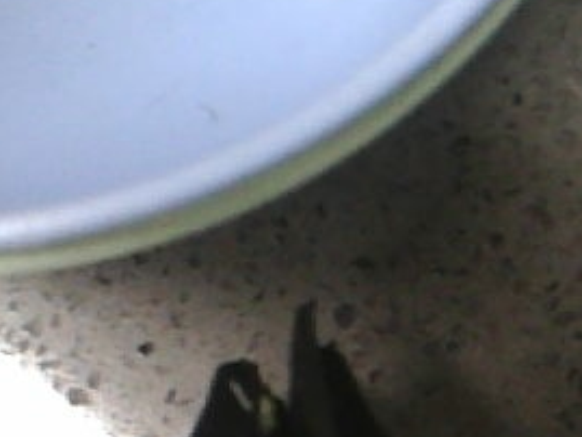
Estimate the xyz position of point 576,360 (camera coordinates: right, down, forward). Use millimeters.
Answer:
(38, 19, 146)

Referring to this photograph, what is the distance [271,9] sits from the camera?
133mm

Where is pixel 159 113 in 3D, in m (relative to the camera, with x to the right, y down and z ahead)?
(-0.015, -0.012, 0.123)

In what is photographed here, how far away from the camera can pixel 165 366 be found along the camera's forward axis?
0.147 metres

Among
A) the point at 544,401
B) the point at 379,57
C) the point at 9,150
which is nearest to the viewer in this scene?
the point at 379,57

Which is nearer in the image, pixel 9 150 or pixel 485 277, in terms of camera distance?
pixel 9 150

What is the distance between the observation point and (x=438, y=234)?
0.490 feet

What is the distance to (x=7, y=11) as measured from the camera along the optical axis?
0.139 metres

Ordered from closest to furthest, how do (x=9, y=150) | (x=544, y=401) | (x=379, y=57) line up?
(x=379, y=57) < (x=9, y=150) < (x=544, y=401)

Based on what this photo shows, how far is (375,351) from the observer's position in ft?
0.481

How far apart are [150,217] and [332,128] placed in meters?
0.017

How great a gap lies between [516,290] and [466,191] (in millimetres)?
15

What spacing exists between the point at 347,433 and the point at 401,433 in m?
0.051

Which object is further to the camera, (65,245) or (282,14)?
(282,14)

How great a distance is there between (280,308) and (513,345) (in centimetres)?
3.2

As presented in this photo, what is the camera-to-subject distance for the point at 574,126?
152 mm

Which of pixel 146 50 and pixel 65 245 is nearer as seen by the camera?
pixel 65 245

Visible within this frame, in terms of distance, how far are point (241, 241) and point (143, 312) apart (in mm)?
17

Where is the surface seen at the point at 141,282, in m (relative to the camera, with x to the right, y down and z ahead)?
(-0.021, 0.009, 0.149)

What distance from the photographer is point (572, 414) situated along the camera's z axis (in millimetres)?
144

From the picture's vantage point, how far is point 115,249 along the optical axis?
92 mm

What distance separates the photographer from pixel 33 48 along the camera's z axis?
136 mm
